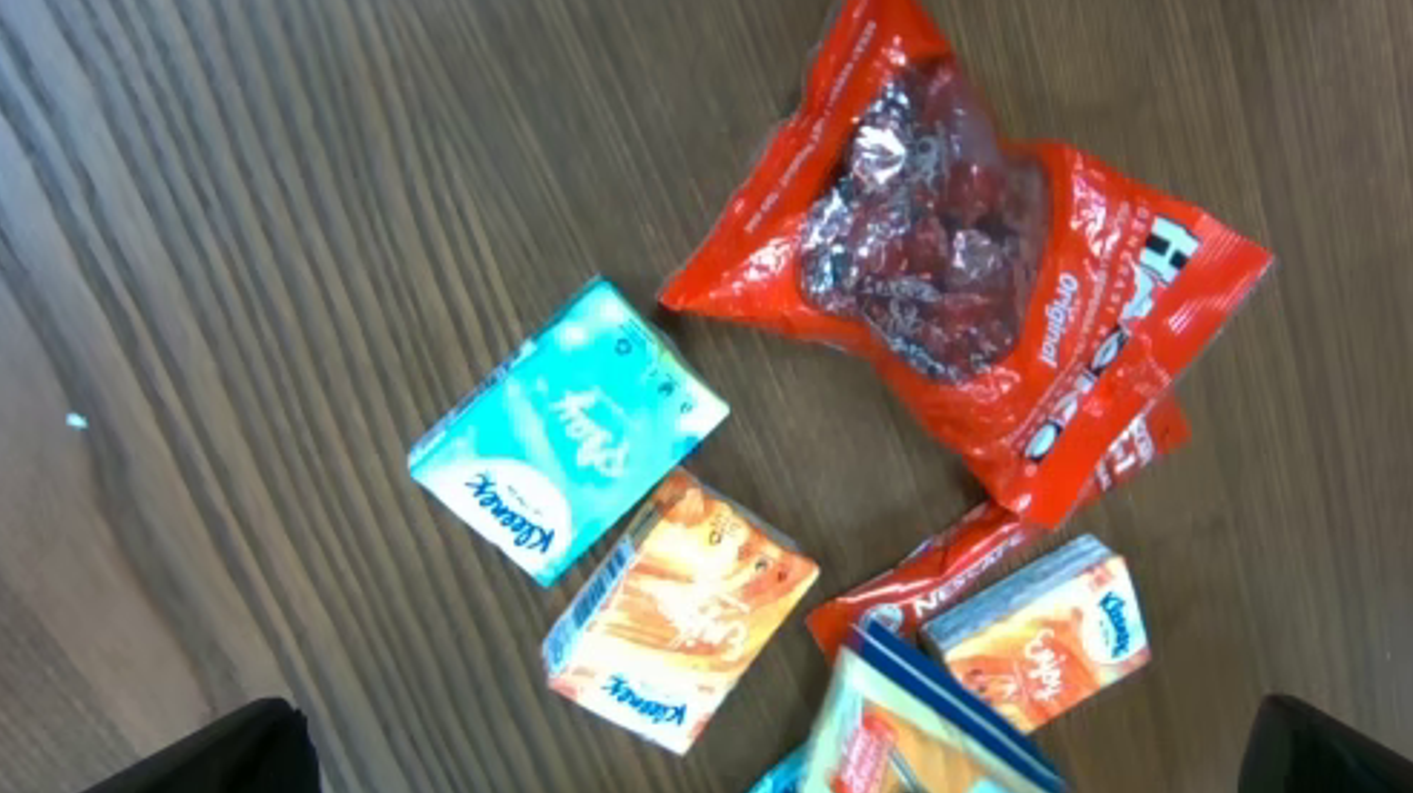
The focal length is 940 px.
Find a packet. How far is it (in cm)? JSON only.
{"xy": [684, 601], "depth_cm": 27.6}
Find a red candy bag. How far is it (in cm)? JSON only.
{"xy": [940, 248], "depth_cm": 26.4}
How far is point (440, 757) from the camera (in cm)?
29.5
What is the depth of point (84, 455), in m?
0.244
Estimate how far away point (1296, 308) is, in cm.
35.4
